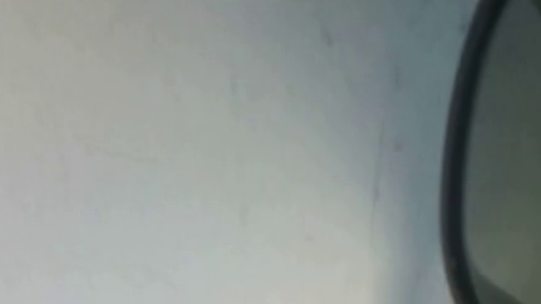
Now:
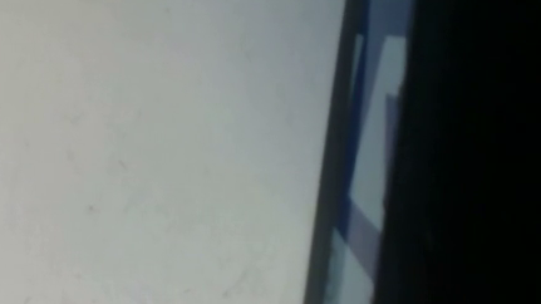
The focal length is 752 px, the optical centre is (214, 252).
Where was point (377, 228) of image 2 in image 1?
moved
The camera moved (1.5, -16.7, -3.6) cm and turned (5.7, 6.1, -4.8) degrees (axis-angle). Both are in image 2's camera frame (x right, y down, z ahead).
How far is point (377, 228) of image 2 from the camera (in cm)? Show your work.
Match in image 1: it moved, so can't triangulate
Estimated depth: about 11.1 cm
